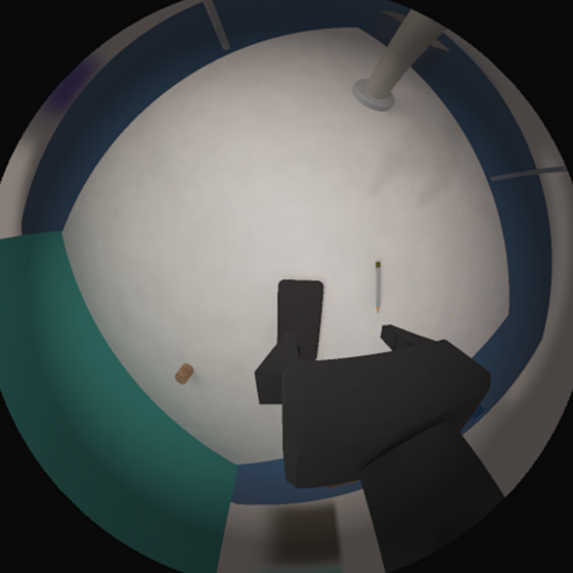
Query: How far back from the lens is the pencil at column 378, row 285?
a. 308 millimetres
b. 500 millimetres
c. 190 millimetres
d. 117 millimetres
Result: a. 308 millimetres
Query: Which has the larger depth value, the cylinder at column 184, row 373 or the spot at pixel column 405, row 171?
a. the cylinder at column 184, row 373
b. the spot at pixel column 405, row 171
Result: a. the cylinder at column 184, row 373
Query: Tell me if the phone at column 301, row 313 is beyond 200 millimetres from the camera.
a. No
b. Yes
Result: b. Yes
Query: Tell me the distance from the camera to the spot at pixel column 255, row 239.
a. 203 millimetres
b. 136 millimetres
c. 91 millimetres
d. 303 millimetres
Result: d. 303 millimetres
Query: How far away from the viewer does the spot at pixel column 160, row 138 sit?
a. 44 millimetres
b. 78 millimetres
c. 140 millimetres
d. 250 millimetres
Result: d. 250 millimetres
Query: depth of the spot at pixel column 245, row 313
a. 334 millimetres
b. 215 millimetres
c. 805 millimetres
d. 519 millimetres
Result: a. 334 millimetres
